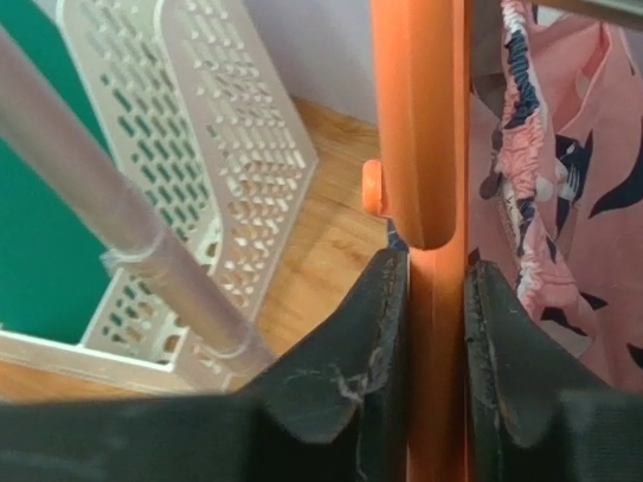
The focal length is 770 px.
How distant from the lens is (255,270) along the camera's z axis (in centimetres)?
69.2

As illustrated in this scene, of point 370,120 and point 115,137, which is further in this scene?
point 370,120

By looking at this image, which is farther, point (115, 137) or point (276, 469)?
point (115, 137)

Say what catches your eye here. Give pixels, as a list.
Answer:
- thin bright orange hanger [415, 33]

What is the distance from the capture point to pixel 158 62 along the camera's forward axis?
0.625 meters

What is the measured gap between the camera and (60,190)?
26.4 centimetres

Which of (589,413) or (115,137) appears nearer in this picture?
(589,413)

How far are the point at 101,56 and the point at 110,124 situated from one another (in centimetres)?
5.2

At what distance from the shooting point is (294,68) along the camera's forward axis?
2.518 feet

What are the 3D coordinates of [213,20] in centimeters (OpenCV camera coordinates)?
(-7.8, -16.7, 58.5)

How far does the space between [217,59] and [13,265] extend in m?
0.219

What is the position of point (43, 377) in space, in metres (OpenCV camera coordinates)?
(-0.238, 0.118, 0.725)

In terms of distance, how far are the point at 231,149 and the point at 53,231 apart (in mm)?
150

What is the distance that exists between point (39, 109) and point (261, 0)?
48.4cm

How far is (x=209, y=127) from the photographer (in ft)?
2.011

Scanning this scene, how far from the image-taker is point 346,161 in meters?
0.758

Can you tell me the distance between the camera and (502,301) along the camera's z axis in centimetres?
11.3

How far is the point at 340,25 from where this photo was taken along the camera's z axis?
2.139 feet
